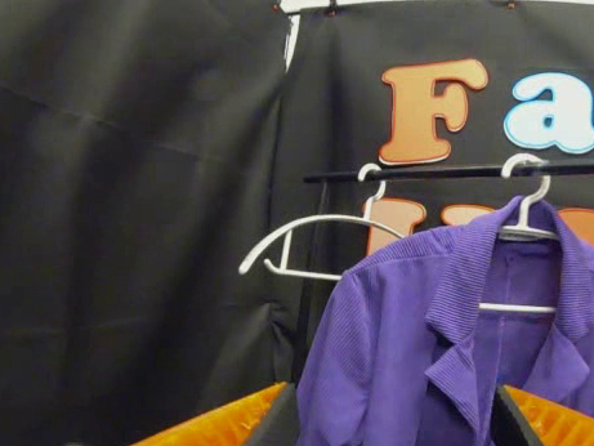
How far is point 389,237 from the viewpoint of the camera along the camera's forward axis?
37.29 inches

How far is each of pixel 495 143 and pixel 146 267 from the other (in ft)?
2.678

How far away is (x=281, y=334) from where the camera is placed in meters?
1.049

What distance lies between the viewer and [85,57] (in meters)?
0.595

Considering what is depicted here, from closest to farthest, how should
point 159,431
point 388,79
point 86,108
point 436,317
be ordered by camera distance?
1. point 436,317
2. point 86,108
3. point 159,431
4. point 388,79

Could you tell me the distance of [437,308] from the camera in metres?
0.375

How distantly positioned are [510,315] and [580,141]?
1.940 ft

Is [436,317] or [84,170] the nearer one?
[436,317]

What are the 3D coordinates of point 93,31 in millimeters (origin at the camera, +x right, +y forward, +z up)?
(-386, 593, 360)

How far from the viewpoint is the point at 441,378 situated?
0.356 metres

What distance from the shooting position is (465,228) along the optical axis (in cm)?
39.4

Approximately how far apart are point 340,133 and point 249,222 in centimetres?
36.1

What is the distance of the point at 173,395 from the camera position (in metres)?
0.822

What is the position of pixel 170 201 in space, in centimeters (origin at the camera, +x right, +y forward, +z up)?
(-26.9, 84.4, 4.7)

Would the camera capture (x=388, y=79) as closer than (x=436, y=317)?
No

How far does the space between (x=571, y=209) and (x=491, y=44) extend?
1.759 feet

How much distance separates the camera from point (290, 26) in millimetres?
1212

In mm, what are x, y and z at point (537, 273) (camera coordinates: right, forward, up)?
(265, 401, -70)

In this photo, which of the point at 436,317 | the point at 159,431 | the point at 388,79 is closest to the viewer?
the point at 436,317

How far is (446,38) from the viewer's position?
0.943 m

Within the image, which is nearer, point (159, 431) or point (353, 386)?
point (353, 386)

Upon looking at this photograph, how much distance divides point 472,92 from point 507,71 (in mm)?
109

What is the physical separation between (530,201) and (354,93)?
769 mm
